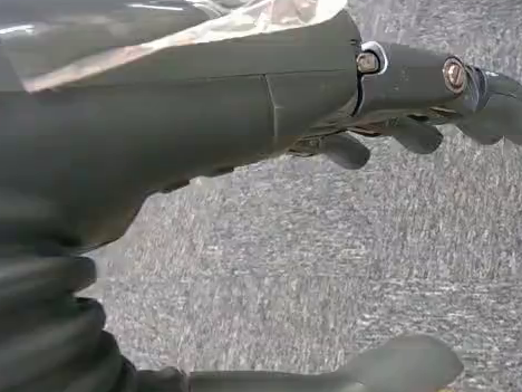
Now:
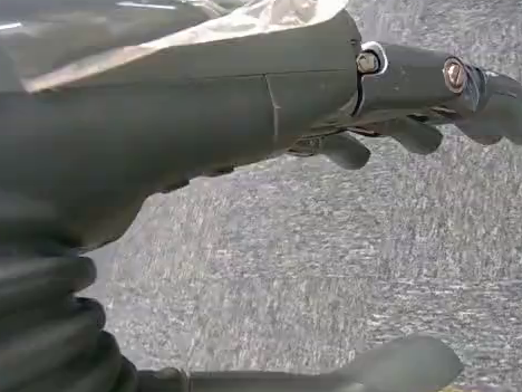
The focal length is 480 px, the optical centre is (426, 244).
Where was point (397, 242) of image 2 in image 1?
[388, 243]
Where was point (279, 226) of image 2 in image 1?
[271, 223]
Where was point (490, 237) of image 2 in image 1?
[480, 239]
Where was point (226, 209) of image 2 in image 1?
[219, 205]
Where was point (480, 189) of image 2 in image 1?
[471, 191]
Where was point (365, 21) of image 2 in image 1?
[361, 21]
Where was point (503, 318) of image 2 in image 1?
[491, 321]
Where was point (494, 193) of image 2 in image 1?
[485, 196]
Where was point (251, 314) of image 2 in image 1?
[241, 311]
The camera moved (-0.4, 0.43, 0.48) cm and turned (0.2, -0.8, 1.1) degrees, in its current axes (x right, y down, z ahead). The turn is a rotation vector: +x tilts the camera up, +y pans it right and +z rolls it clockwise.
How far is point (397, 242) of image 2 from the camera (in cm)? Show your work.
Match in image 1: (388, 243)
Lens distortion: small
Without the rotation = (388, 243) rotated by (-0.2, 0.8, -1.1) degrees = (395, 245)
Parallax in y = 245 - 242 = 3 px, too small to triangulate
Depth ≈ 82.1 cm
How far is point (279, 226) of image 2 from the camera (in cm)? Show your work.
Match in image 1: (271, 223)
Lens distortion: small
Without the rotation = (271, 223) rotated by (-0.2, 0.8, -1.1) degrees = (278, 228)
Parallax in y = 228 - 226 = 2 px, too small to triangulate
Depth ≈ 98.3 cm
